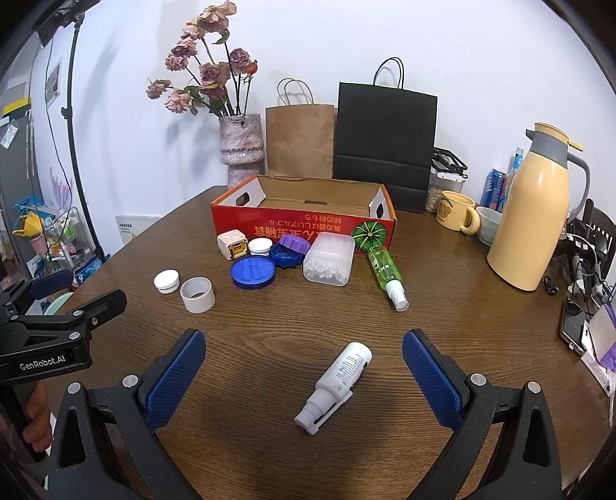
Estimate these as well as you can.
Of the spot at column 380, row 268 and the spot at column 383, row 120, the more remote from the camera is the spot at column 383, row 120.
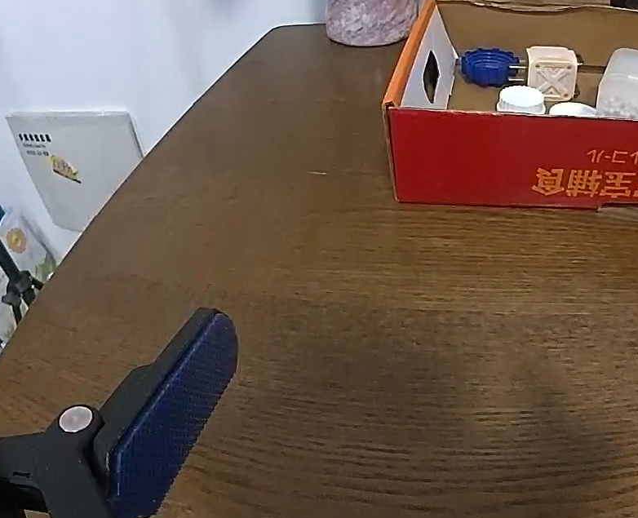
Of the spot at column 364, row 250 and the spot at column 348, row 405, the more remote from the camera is the spot at column 364, row 250.
